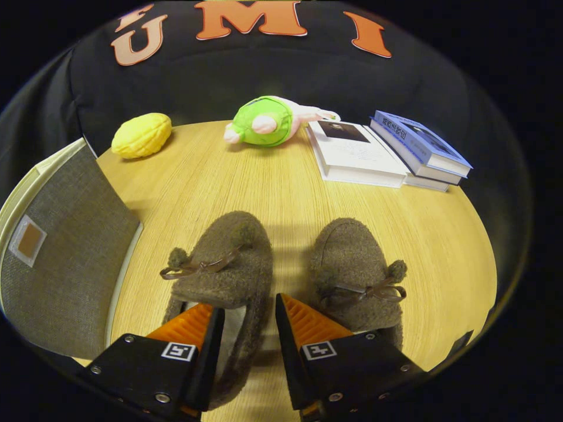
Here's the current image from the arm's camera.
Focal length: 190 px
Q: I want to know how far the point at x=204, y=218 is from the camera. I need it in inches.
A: I'd say 9.8 inches.
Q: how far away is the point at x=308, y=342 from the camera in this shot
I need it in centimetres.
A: Approximately 7.4 centimetres.
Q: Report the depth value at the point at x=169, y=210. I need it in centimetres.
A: The point at x=169, y=210 sits about 25.9 centimetres away.
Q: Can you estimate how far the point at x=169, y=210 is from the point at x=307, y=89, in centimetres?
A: It comes to 57.5 centimetres.
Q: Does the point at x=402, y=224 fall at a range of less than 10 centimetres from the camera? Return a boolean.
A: false
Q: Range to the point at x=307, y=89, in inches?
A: 19.6 inches or so.
